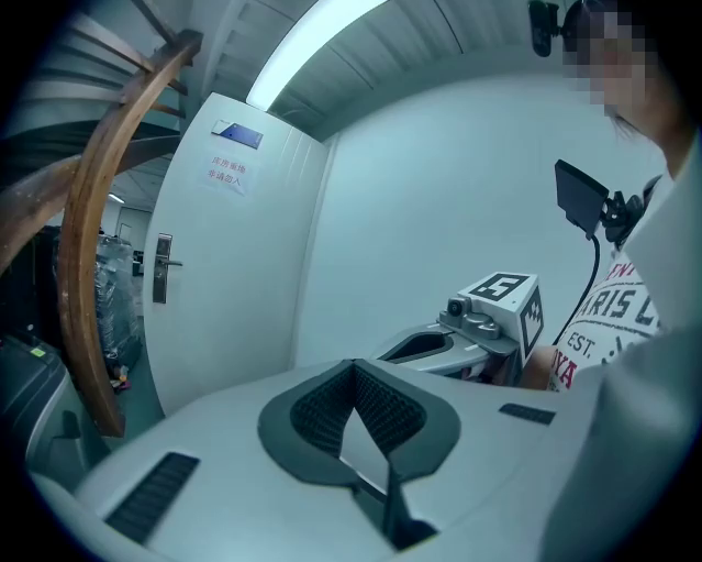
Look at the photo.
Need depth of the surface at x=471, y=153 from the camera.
The camera is 46.3 cm from the surface at x=471, y=153.
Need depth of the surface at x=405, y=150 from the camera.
The camera is 63.6 cm from the surface at x=405, y=150.
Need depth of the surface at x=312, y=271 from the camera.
The camera is 103.3 cm from the surface at x=312, y=271.
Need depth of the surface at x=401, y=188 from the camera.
The camera is 66.1 cm from the surface at x=401, y=188.
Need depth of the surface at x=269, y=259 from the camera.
The camera is 95.3 cm from the surface at x=269, y=259.
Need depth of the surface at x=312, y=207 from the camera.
The camera is 108.3 cm from the surface at x=312, y=207.
